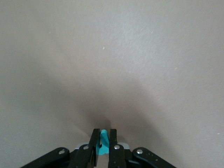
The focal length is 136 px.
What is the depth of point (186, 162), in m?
0.161
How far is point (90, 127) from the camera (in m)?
0.168
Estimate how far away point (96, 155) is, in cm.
13.3
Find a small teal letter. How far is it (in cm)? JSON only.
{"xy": [104, 141], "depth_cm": 15.3}
